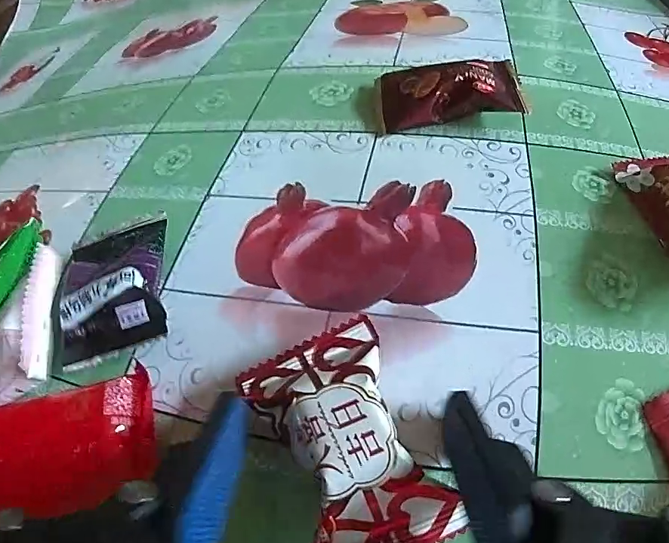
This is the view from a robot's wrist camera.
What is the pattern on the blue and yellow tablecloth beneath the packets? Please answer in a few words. The tablecloth is green and white, with fruit and flowers.
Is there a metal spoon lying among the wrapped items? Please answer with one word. No
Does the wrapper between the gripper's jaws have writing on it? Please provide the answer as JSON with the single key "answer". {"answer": "yes"}
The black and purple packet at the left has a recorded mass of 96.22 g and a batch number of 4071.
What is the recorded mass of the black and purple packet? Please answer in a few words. 96.22 g
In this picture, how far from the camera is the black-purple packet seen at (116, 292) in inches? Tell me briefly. Estimated at 5.8 inches.
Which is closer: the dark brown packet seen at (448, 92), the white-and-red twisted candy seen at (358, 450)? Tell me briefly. Going with the white-and-red twisted candy.
